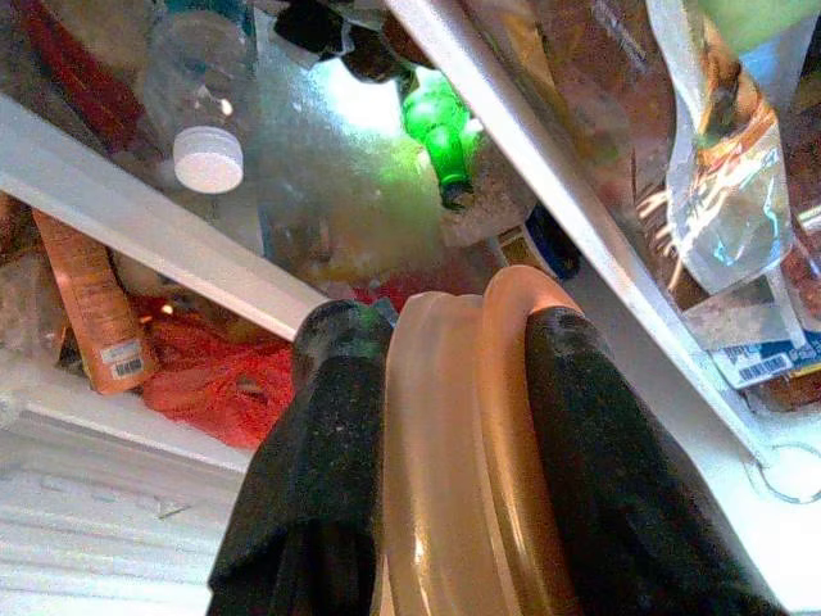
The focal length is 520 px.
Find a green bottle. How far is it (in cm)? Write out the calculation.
Pixel: (434, 114)
Endpoints: (413, 74), (472, 189)
Span in the image = √((472 − 413)² + (189 − 74)²) = 129 px
True span ≈ 12.2 cm
Distance = focal length × true span ÷ span in the image = 520 × 12.2 ÷ 129 = 49.2 cm
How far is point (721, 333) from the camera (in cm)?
27.1
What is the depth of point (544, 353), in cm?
7.8
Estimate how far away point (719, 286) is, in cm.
18.2
